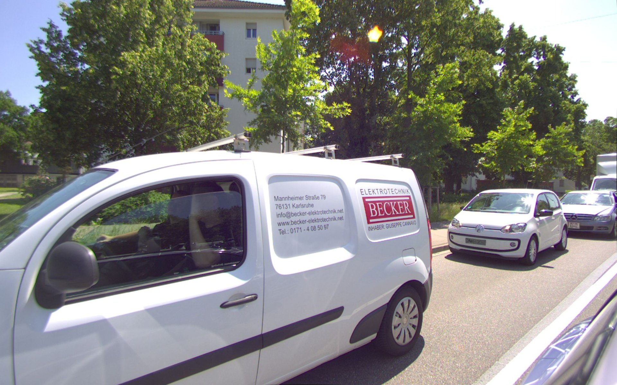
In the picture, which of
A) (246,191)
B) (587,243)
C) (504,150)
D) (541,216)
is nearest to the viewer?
(246,191)

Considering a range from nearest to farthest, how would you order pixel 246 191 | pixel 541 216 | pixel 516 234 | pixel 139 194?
pixel 139 194
pixel 246 191
pixel 516 234
pixel 541 216

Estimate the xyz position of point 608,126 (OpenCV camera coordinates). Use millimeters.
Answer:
(45995, -9035, 48262)

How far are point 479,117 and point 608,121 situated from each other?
48338 millimetres

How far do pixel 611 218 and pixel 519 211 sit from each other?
554cm

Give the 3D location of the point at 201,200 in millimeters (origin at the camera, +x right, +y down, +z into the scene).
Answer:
(-591, 64, 1836)

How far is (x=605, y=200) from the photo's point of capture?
1114 cm

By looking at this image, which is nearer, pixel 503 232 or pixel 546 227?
pixel 503 232

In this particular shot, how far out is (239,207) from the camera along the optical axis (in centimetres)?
211

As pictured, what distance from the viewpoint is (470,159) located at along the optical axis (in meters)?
24.9

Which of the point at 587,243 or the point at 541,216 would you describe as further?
the point at 587,243

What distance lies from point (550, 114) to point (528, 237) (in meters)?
32.6

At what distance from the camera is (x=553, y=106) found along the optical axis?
30424 mm

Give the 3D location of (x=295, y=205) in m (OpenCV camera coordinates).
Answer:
(-0.06, 0.11, 2.24)

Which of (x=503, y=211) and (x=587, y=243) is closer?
(x=503, y=211)

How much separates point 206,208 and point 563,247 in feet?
29.8

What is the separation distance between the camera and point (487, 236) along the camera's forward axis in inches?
253

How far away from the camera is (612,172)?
16660mm

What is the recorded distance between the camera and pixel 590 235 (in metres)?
9.89

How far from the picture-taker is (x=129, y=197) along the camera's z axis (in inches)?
63.2

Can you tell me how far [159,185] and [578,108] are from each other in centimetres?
4187

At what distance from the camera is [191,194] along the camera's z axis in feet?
5.98

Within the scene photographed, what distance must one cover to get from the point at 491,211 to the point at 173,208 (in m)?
7.00
